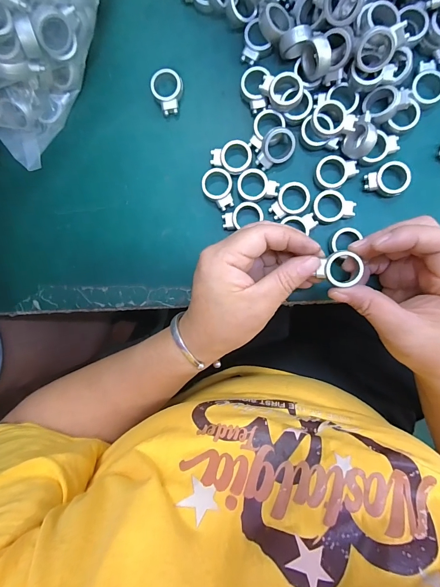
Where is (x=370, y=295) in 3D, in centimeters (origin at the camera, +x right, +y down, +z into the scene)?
(10.5, 0.1, 21.8)

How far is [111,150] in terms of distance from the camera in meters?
0.273

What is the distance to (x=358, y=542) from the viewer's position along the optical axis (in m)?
0.170

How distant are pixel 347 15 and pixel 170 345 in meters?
0.270

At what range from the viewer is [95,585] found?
122 millimetres

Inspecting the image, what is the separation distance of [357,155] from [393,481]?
23.2 cm

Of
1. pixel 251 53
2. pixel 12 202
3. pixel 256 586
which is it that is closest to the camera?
pixel 256 586

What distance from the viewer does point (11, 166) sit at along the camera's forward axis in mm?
275

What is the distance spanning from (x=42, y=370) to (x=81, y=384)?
0.283 meters

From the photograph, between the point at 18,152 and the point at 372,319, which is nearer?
the point at 372,319

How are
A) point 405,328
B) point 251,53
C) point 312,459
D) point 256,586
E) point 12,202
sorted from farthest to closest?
point 12,202 > point 251,53 > point 405,328 > point 312,459 > point 256,586

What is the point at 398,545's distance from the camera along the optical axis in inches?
6.44

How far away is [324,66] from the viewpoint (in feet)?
0.765

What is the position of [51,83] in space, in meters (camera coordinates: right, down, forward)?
(-0.137, -0.171, 0.253)

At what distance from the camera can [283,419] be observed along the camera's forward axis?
21.9 centimetres

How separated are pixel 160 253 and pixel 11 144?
6.40 inches

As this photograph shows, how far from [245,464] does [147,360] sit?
0.338 feet

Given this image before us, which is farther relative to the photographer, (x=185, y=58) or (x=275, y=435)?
(x=185, y=58)

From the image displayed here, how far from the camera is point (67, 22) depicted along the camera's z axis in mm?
215

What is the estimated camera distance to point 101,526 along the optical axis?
0.493 feet

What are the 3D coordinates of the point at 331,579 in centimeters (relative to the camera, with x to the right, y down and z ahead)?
(5.6, 14.3, 15.5)

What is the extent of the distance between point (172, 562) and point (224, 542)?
3.5 cm

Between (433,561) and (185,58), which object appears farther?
(185,58)
